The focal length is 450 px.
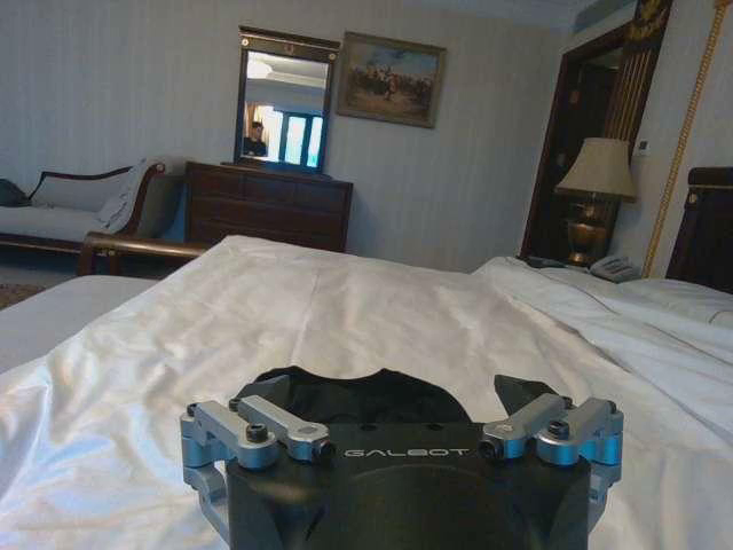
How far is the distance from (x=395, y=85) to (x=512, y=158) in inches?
44.01

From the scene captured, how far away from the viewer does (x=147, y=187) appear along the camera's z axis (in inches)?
111.51

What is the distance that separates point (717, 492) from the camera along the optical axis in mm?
563

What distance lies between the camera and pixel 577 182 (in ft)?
8.118

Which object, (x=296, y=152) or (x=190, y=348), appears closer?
(x=190, y=348)

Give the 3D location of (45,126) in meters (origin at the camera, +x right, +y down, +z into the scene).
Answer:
(-2.393, -1.150, 3.330)

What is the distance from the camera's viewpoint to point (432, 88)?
3509 mm

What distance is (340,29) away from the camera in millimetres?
3354

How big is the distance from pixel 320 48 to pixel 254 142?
84.5 cm

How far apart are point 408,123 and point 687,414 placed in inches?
124.10

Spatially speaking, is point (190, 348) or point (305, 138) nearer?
point (190, 348)

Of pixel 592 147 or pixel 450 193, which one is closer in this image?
pixel 592 147

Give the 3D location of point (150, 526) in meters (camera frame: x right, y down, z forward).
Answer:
(-0.190, 0.215, 0.393)

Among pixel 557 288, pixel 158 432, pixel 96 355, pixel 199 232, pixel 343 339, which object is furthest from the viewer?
pixel 199 232

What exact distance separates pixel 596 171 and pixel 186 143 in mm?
2850

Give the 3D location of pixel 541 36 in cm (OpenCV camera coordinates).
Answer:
(135.1, -191.2, 349.5)

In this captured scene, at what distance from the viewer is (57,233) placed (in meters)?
2.847

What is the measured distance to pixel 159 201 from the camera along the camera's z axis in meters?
3.018

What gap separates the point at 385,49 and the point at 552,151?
152.3 cm

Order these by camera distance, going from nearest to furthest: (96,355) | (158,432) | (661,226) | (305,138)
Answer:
(158,432), (96,355), (661,226), (305,138)

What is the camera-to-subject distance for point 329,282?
1293 millimetres

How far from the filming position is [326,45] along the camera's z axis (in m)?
3.334

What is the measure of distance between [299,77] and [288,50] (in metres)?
0.196
